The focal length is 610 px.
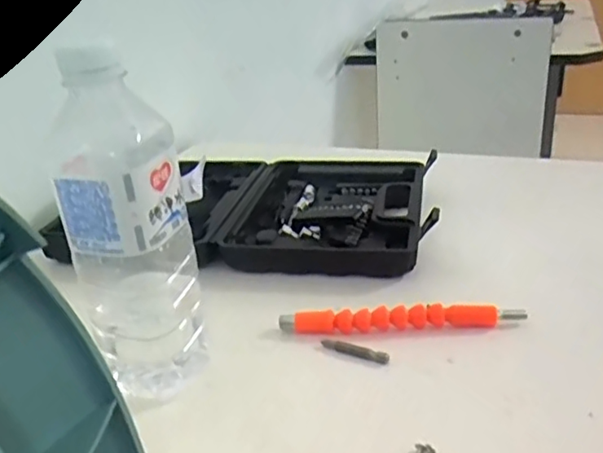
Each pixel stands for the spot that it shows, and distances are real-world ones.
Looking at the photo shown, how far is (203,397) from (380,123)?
1165 mm

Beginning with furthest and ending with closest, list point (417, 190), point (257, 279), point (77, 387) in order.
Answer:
point (417, 190), point (257, 279), point (77, 387)

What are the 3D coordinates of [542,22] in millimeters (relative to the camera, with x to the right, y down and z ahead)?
(454, -385, 1156)

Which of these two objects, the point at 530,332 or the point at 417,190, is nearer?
the point at 530,332

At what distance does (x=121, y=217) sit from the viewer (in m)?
0.32

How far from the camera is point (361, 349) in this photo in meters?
0.41

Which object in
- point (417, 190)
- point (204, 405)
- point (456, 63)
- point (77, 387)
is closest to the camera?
point (77, 387)

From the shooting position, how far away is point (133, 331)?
1.313 feet

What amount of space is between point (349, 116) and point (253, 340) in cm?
111.5

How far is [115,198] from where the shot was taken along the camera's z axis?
31.5 centimetres

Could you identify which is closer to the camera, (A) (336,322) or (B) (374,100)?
(A) (336,322)

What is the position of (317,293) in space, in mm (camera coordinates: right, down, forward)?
(12, 53, 481)

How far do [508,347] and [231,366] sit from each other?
7.26 inches

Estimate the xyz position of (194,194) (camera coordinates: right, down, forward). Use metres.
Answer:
(-0.104, -0.031, 0.598)

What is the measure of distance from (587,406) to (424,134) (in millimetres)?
1167

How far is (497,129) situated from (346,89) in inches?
14.14

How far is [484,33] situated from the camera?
48.86 inches

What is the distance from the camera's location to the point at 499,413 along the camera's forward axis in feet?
1.15

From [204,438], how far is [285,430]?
0.05 metres

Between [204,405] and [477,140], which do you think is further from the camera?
[477,140]

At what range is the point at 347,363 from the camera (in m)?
0.40

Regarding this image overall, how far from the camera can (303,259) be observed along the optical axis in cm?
49.8

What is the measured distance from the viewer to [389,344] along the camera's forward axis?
412 millimetres
